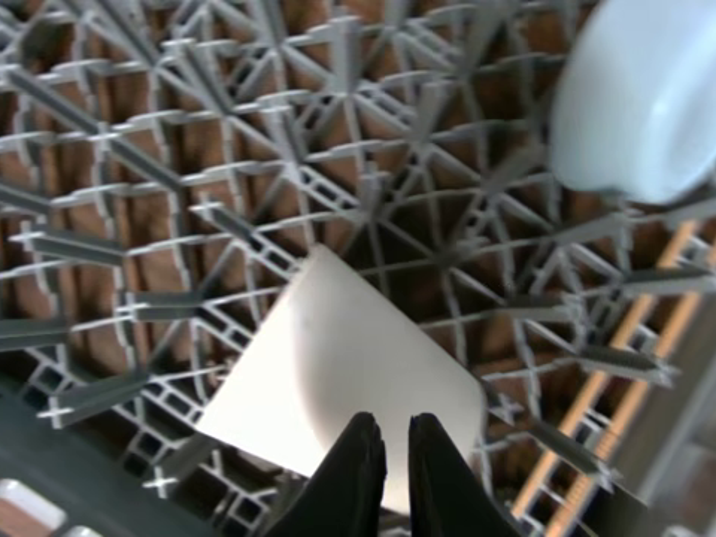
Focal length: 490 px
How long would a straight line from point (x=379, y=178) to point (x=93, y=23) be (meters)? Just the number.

0.200

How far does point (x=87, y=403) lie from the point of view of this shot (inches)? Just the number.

8.8

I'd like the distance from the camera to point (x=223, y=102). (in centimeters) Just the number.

27.9

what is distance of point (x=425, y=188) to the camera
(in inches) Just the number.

11.6

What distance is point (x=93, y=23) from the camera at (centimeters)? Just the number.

30.5

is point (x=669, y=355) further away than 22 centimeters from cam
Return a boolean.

true

